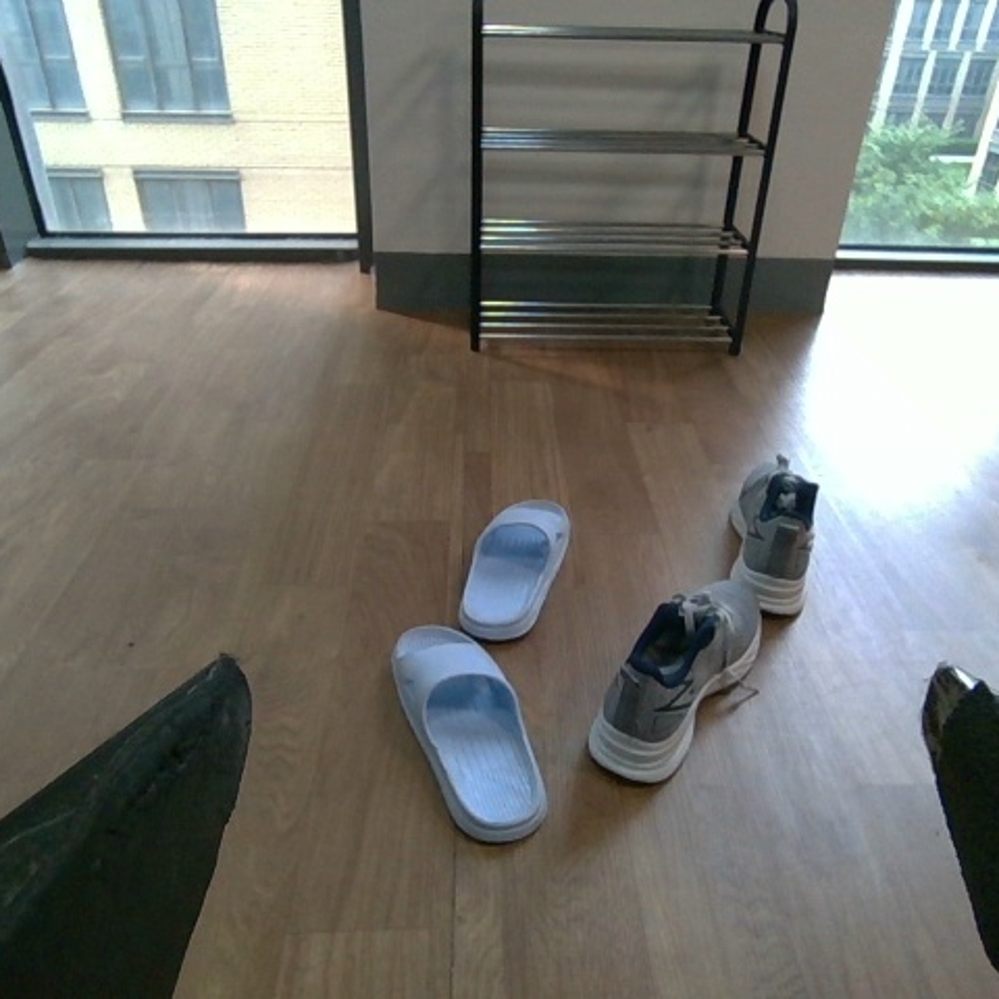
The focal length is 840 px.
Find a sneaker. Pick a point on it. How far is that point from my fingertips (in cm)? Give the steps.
Where the fingertips would meet: at (578, 684), depth ≈ 10.2 cm
Sneaker: at (771, 519), depth ≈ 88.4 cm
Forward = object depth - fingertip depth = 88.4 - 10.2 = 78.2 cm
Right of the fingertips ≈ 27.3 cm
Down from the fingertips ≈ -1.0 cm
Distance = sqrt(forward^2 + right^2 + down^2) = sqrt(78.2^2 + 27.3^2 + (-1.0)^2) = 82.8 cm
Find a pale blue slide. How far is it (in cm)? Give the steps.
Position in the image: (460, 706)
Edge pixels: (425, 753), (520, 709)
Size in pixels = sqrt((520 - 425)^2 + (753 - 709)^2) = 105 px
Real size ≈ 9.3 cm
Distance from the camera = focal length * real size / size in pixels = 840 * 9.3 / 105 = 74.4 cm
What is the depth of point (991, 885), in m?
0.085
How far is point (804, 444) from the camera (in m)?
1.218
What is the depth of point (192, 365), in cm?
145.8
